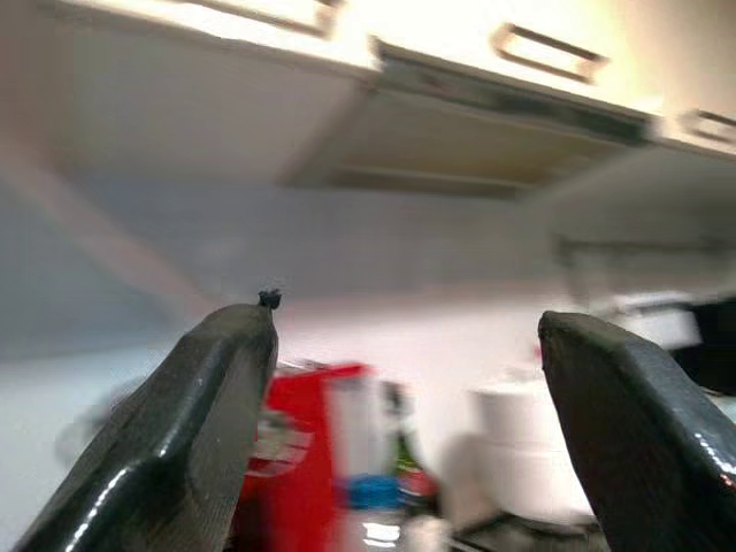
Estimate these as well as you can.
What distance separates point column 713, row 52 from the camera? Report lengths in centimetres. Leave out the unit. 90.8
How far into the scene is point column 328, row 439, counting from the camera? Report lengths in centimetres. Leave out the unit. 45.8
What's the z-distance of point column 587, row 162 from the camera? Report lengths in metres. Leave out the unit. 0.832
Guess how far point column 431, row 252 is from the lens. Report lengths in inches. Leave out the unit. 34.0
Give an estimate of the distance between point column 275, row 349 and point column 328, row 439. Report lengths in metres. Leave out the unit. 0.387
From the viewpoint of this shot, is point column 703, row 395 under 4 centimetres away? nope
